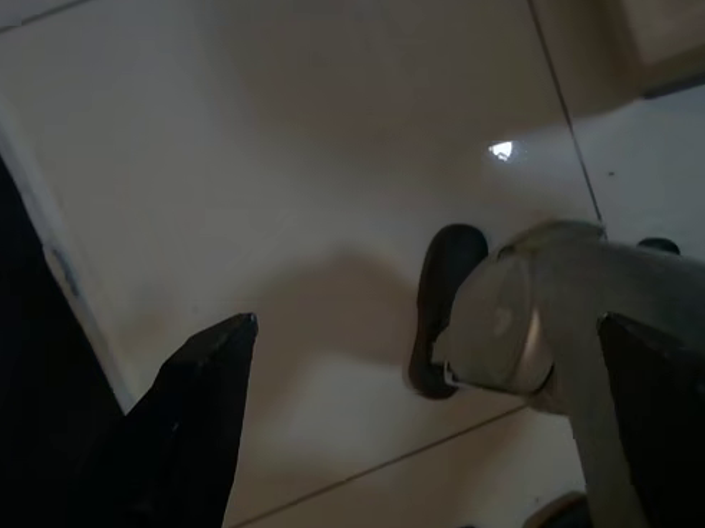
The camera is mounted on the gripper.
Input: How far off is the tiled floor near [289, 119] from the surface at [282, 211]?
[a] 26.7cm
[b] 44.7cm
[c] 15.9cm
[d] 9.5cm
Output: [d]
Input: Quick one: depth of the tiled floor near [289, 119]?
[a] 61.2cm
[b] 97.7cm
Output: [a]
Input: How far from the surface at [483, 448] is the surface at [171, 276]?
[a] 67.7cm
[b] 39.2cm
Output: [b]
